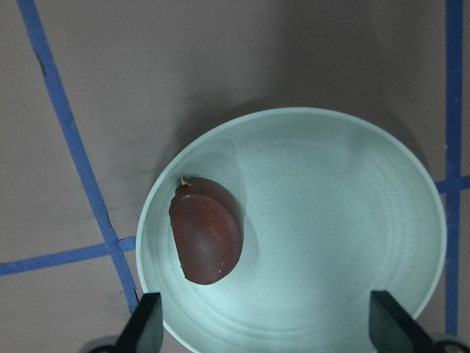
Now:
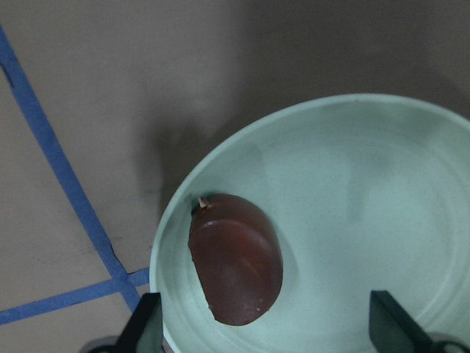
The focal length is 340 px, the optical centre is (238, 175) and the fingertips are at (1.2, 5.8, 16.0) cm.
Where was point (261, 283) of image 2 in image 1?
[224, 250]
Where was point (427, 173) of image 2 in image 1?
[368, 178]
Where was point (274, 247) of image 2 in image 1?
[237, 222]
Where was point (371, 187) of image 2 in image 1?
[322, 185]
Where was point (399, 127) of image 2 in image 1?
[345, 139]
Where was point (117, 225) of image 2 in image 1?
[114, 197]
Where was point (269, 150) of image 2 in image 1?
[241, 146]
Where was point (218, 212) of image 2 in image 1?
[195, 189]
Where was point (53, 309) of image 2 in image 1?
[53, 265]
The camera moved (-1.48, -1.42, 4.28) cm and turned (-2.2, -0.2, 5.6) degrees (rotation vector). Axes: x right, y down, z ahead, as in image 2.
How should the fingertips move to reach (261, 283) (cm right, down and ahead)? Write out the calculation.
Match in image 1: (224, 250)
Lens distortion: small
Without the rotation = (224, 250) rotated by (2.2, 0.2, -5.6) degrees = (232, 237)
Parallax in y = 237 - 283 = -46 px
Pixels from centre = 237 - 175 = 62 px
Depth = (focal length × move down - pixels from centre × move ahead) / parallax = (340 × (-1.42) - 62 × 4.28) / (-46) = (-482.8 - 265.36) / (-46) = -748.16 / (-46) = 16.3 cm
Right of the camera = (x - centre x) × depth / focal length = (261 - 238) × 16.3 / 340 = 1.1 cm
Down from the camera = (y - centre y) × depth / focal length = (283 - 175) × 16.3 / 340 = 5.2 cm
Offset = (right, down, depth) - fingertips = (1.1, 5.2, 16.3) - (1.2, 5.8, 16.0) = (-0.1, -0.6, 0.3) cm
Between the fingers? yes
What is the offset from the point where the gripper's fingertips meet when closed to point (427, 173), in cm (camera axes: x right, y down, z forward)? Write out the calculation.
Match in image 1: (368, 178)
Lens distortion: small
Without the rotation = (368, 178) rotated by (2.2, 0.2, -5.6) degrees = (369, 152)
Parallax in x = 369 - 427 = -58 px
Pixels from centre = 369 - 238 = 131 px
Depth = (focal length × move right - pixels from centre × move ahead) / parallax = (340 × (-1.48) - 131 × 4.28) / (-58) = (-503.2 - 560.68) / (-58) = -1063.88 / (-58) = 18.3 cm
Right of the camera = (x - centre x) × depth / focal length = (427 - 238) × 18.3 / 340 = 10.2 cm
Down from the camera = (y - centre y) × depth / focal length = (173 - 175) × 18.3 / 340 = -0.1 cm
Offset = (right, down, depth) - fingertips = (10.2, -0.1, 18.3) - (1.2, 5.8, 16.0) = (9.0, -5.9, 2.3) cm
Between the fingers? no
